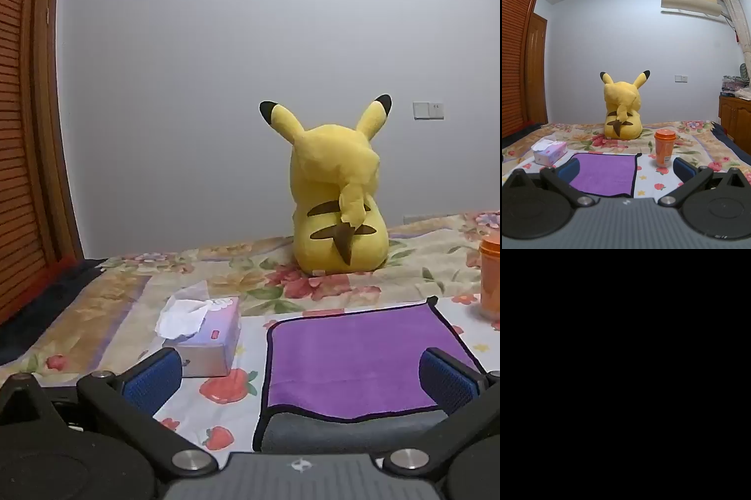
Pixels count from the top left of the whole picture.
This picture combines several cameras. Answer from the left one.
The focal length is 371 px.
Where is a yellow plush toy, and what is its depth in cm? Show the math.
Position in the image: (335, 195)
Endpoints: (326, 124), (334, 274)
Span in the image = sqrt((334 - 326)^2 + (274 - 124)^2) = 150 px
Physical span ≈ 35.5 cm
Depth = focal length * physical span / span in the image = 371 * 35.5 / 150 = 87.8 cm
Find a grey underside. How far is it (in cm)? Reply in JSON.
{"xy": [349, 433], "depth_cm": 34.4}
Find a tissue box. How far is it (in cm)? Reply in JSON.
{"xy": [205, 339], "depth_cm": 48.3}
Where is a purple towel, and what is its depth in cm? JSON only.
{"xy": [349, 359], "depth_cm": 50.7}
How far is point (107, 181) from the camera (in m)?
1.738
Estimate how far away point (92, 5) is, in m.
1.394
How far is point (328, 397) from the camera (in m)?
0.430
